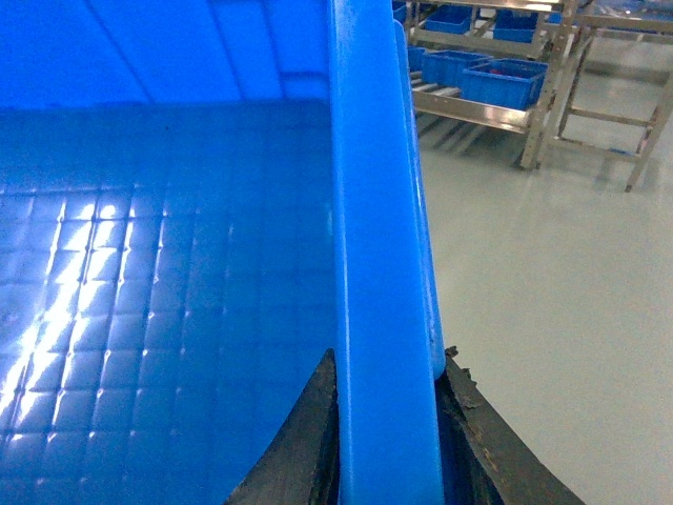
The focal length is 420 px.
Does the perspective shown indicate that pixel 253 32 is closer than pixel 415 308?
No

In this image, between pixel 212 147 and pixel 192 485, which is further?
pixel 212 147

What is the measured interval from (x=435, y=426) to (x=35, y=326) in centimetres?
25.6

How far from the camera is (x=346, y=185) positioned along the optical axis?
0.268 feet

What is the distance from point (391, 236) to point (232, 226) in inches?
7.59

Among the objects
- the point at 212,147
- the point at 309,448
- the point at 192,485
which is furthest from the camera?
the point at 212,147

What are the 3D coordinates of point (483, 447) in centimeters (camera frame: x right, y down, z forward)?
(2.2, 3.0, 6.7)

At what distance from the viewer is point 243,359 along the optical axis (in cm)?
22.3

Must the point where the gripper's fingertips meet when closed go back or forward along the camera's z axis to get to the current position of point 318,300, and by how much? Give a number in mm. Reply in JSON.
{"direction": "forward", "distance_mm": 141}

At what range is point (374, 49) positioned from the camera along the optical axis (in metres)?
0.09

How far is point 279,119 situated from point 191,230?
9.2 centimetres

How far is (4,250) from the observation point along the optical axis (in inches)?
10.04

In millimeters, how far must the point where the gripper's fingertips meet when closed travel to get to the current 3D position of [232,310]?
150

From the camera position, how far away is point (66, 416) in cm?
22.0

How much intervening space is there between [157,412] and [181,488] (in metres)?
0.04

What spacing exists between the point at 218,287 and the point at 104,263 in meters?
0.07

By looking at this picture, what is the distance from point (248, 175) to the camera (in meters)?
0.27

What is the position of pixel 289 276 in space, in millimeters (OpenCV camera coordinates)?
(-32, 9, 240)

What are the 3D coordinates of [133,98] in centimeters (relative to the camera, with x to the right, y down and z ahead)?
(-14.1, -10.8, 27.9)

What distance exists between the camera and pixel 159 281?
0.800 ft

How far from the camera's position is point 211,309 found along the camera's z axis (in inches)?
9.22

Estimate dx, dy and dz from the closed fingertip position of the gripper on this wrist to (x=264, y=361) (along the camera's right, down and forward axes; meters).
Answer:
(-0.052, 0.031, 0.122)

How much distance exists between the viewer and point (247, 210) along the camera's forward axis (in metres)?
0.26

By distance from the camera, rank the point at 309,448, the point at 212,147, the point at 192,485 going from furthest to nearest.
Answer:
the point at 212,147 → the point at 192,485 → the point at 309,448

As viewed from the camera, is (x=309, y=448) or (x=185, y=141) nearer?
(x=309, y=448)

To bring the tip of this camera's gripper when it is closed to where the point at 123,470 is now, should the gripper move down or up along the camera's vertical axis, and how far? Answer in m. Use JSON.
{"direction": "down", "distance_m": 0.081}

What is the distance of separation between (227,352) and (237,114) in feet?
0.51
